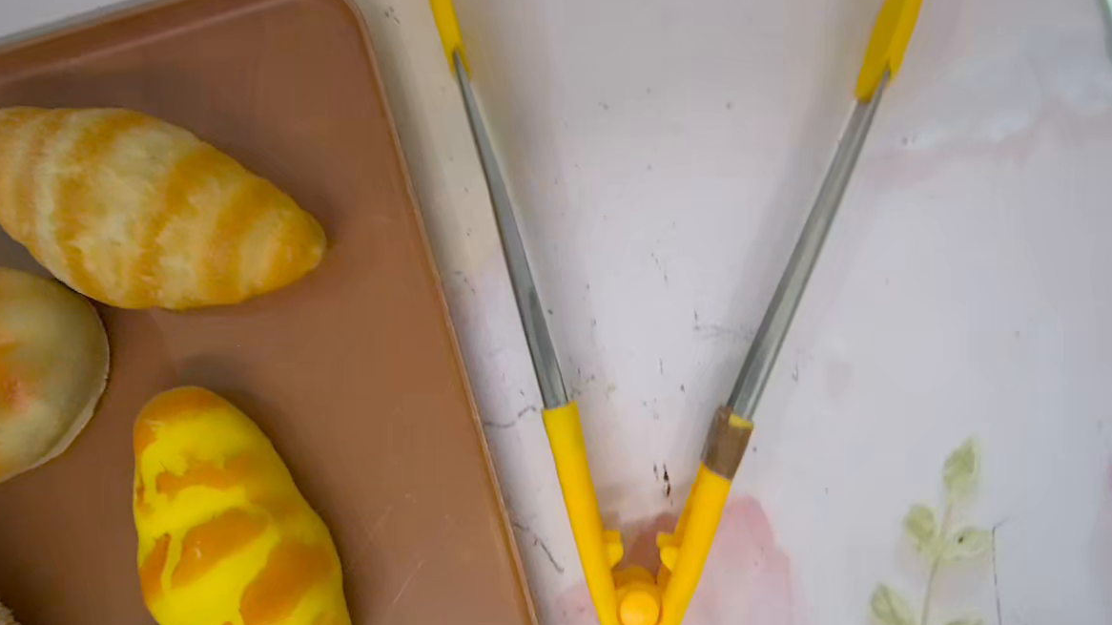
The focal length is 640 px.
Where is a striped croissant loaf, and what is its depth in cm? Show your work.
Position in the image: (137, 213)
Opposite edges: (73, 288), (170, 124)
Size in pixels = √((170 - 73)² + (288 - 124)²) = 191 px
Physical size ≈ 6.6 cm
Distance from the camera = focal length · physical size / size in pixels = 640 · 6.6 / 191 = 22.1 cm
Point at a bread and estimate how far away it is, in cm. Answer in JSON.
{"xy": [239, 558], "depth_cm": 23.3}
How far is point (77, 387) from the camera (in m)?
0.25
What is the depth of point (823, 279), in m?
0.28
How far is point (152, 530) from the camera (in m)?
0.24
